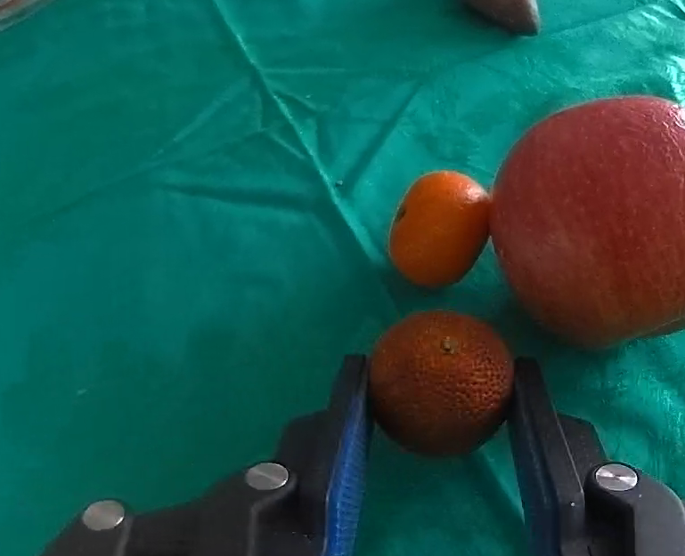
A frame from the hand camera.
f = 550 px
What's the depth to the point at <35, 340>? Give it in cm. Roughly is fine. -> 16 centimetres
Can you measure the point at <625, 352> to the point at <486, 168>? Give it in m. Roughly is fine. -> 0.08 metres
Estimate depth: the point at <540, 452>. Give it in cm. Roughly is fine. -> 9 centimetres
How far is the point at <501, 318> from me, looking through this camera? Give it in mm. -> 150 millimetres
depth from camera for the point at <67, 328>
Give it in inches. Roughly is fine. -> 7 inches
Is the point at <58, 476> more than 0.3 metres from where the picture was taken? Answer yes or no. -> No
